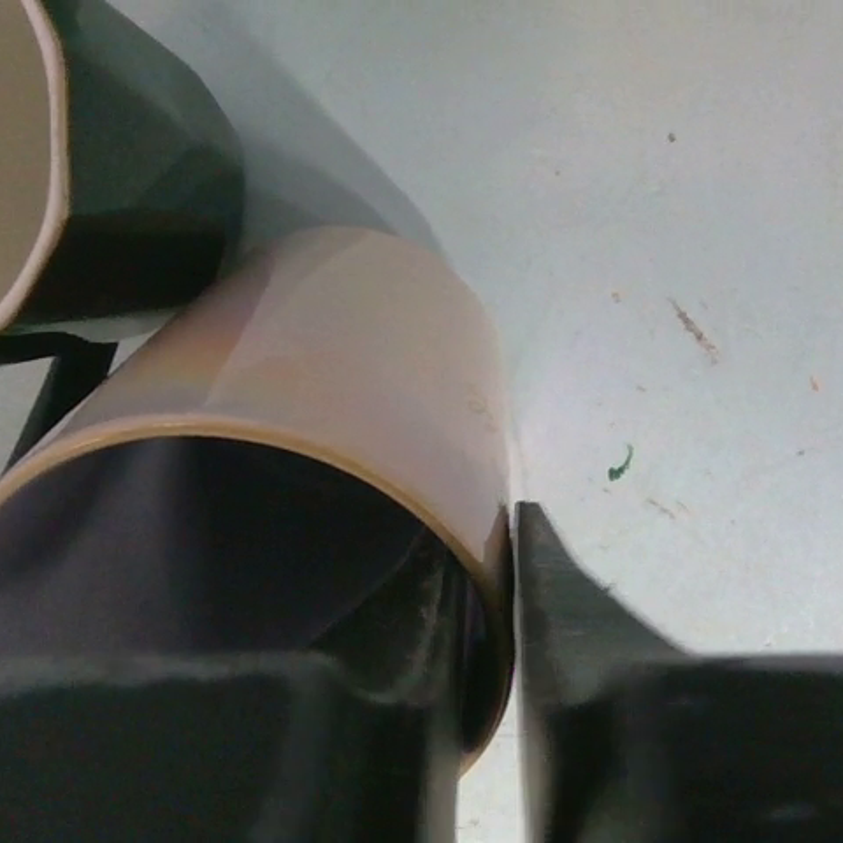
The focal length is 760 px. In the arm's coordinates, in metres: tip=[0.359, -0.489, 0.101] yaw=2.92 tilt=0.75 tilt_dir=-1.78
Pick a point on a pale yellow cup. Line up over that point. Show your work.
Pale yellow cup: pixel (318, 376)
Spot straight below the gripper: (504, 448)
Gap right in the image ~ -0.026 m
Gap up in the image ~ 0.030 m
Image right, in the arm's axes = (cos(yaw), sin(yaw)) = (cos(2.92), sin(2.92)) = (-0.976, 0.220)
Image up, in the arm's axes = (-sin(yaw), cos(yaw)) = (-0.220, -0.976)
Move = gap right * image right + gap up * image up = -0.026 * (-0.976, 0.220) + 0.030 * (-0.220, -0.976) = (0.019, -0.035) m
Goal = tip + move = (0.359, -0.489) + (0.019, -0.035) = (0.378, -0.524) m
Distance to move = sqrt(0.019**2 + (-0.035)**2) = 0.040 m
Lined up already (within 0.02 m)? 0.040 >= 0.02, so no
